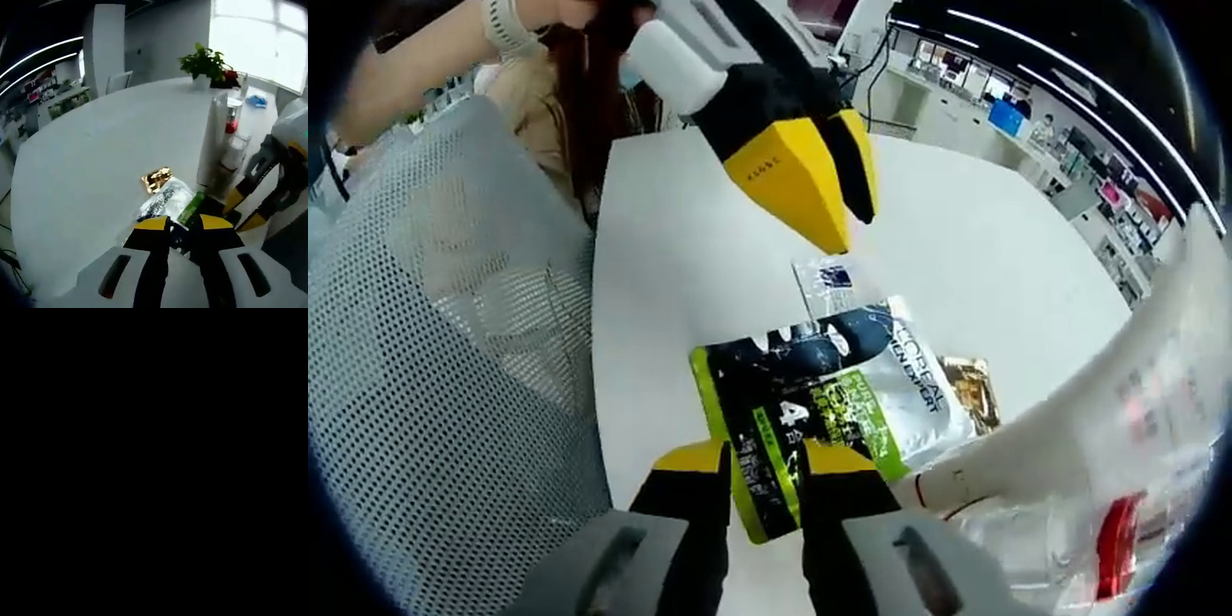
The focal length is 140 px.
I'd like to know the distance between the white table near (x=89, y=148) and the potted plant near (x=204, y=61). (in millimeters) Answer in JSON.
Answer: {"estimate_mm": 930}
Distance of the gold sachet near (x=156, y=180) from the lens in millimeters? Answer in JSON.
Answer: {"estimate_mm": 280}
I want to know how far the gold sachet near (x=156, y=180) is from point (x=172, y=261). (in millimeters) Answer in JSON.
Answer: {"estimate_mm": 165}
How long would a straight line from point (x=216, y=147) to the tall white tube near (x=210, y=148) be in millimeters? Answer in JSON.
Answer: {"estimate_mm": 8}
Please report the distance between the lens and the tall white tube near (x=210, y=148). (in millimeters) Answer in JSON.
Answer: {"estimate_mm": 165}
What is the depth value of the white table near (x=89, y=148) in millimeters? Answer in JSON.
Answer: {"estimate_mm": 408}
